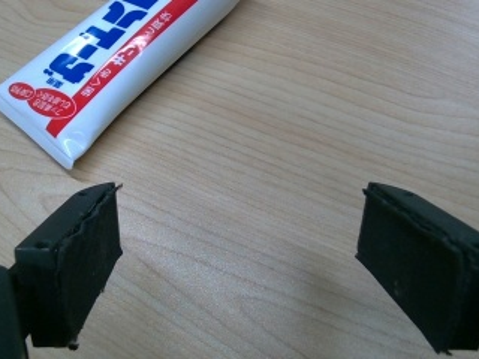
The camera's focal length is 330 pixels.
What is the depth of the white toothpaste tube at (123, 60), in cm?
15.4
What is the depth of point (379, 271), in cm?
8.6
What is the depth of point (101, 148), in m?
0.148
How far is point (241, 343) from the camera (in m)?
0.108
